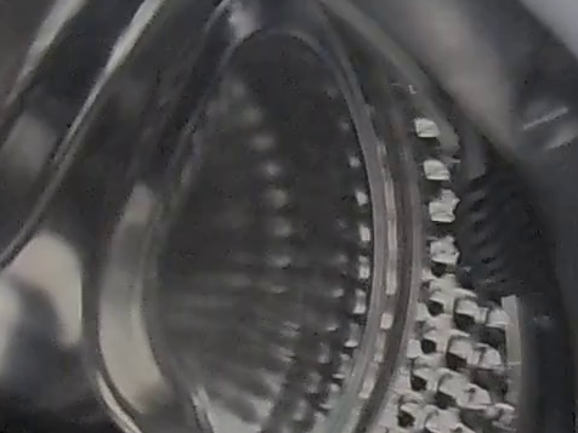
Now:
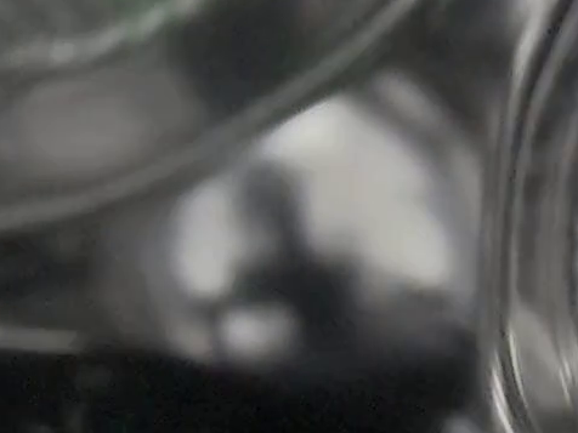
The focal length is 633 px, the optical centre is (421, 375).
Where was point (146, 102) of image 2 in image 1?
out of view
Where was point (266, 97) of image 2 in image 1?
out of view
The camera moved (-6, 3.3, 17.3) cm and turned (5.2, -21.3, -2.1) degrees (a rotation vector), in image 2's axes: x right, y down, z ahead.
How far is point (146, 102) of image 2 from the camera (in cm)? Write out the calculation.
Same point in image 1: out of view, so can't triangulate
Depth by eye ≈ 13.4 cm
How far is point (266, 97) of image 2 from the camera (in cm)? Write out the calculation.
Same point in image 1: out of view, so can't triangulate
Depth by eye ≈ 13.8 cm
